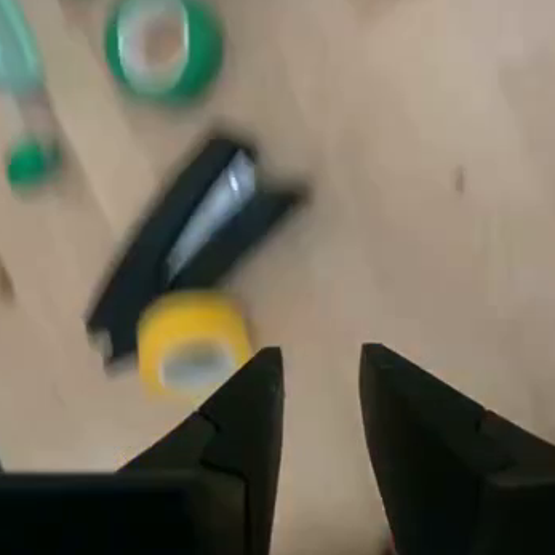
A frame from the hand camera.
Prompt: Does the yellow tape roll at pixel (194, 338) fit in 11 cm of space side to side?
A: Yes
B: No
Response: A

